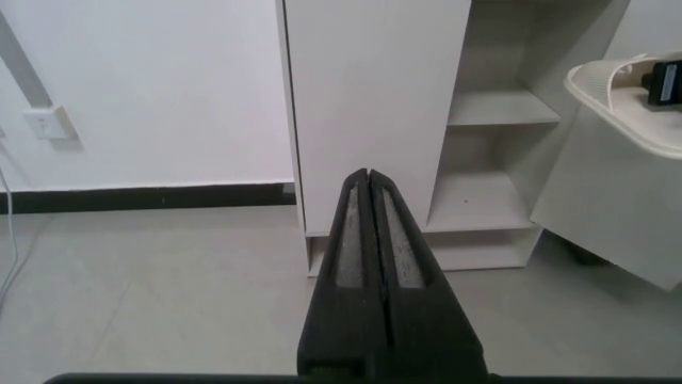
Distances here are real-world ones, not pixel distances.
The distance of pixel (175,20) from pixel (242,179) is about 376 millimeters.
The distance of pixel (221,86) from pixel (93,118) is about 307 millimeters.
The distance of pixel (144,101) from pixel (564,262) is about 1036 millimeters.
